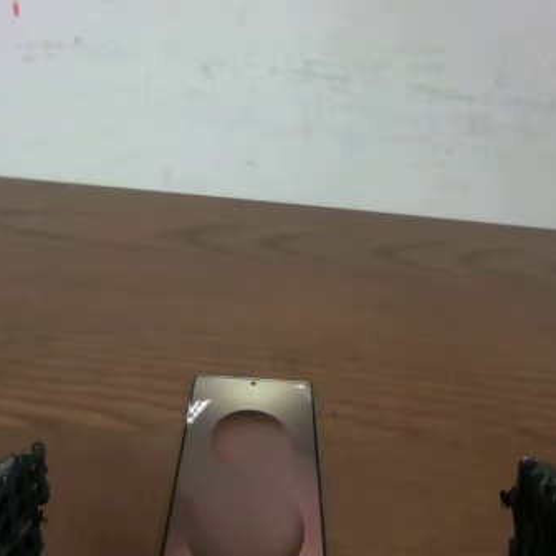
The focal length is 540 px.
Q: How big is the sideways gap from the hand to the phone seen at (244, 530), and which way in cm? Tell me briefly.
A: Just about 2.2 centimetres to the left.
Q: image from the wrist: is it up or down to get on the phone
Tell me briefly.
A: Camera frame says down.
Q: After a 20 centimetres push forward along its pointing axis, is the end effector still shy of the phone?
A: No.
